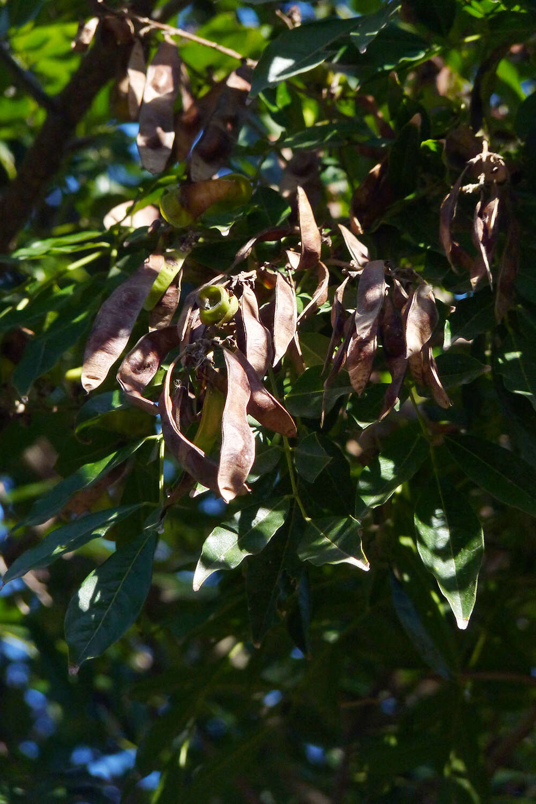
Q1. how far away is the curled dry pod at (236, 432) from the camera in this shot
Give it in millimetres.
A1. Approximately 588 millimeters

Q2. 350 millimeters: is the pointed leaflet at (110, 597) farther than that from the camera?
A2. Yes

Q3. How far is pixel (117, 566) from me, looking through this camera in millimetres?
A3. Approximately 671 millimeters

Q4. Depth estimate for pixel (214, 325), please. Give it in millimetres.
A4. Approximately 645 millimeters

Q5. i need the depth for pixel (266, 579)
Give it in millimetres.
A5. Approximately 702 millimeters

